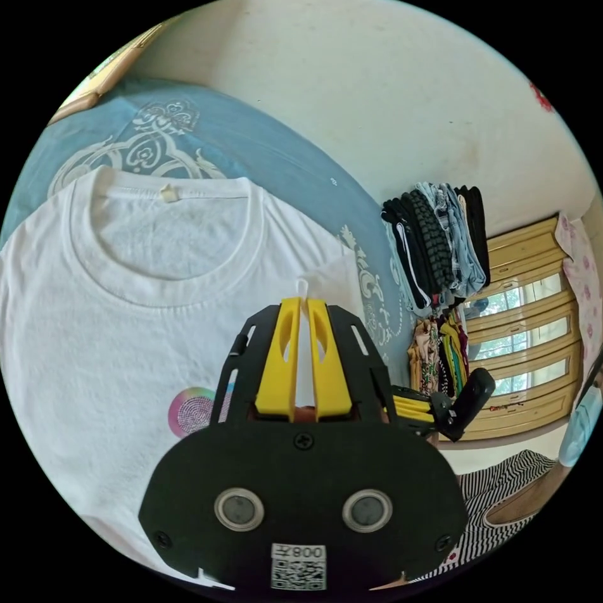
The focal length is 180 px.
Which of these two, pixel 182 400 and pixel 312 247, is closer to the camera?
pixel 182 400

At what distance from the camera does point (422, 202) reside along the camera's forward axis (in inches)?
20.90

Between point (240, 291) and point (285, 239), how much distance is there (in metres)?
0.100

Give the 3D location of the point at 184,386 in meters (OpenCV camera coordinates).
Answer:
(-0.094, 0.067, 0.114)

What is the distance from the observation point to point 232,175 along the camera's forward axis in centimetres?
19.0

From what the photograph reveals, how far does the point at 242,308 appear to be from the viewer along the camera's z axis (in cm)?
16.8

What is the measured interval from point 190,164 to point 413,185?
819 mm

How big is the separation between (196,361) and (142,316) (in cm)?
5.7

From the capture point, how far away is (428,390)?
0.474 metres

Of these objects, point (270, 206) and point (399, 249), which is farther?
point (399, 249)

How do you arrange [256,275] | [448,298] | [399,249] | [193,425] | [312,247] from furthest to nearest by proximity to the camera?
1. [448,298]
2. [399,249]
3. [312,247]
4. [256,275]
5. [193,425]

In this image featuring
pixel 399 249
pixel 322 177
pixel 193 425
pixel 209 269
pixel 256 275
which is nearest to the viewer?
pixel 193 425

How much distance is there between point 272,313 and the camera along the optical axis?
0.107 metres

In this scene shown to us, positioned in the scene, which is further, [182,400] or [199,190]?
[199,190]

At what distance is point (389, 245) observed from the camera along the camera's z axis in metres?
0.618

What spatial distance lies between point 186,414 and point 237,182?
25.8 cm

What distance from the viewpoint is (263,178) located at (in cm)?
22.7

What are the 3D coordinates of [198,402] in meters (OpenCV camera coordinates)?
(-0.085, 0.082, 0.118)

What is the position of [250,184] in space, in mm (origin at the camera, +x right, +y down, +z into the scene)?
(-68, -158, 204)

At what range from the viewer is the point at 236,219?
183mm

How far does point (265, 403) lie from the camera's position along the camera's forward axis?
0.061m

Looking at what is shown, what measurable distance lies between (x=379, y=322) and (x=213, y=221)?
1.266 feet

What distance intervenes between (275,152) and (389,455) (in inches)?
15.85
